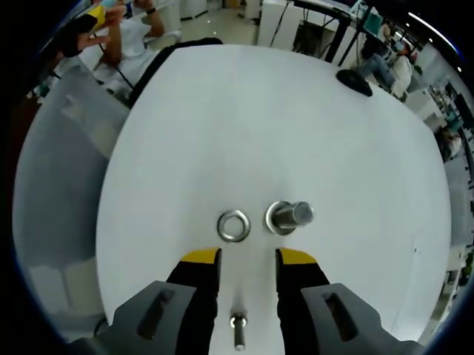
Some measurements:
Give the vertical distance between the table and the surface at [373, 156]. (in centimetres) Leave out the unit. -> 0.0
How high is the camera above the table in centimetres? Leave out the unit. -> 17.0
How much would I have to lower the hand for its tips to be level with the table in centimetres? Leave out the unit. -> 3.2
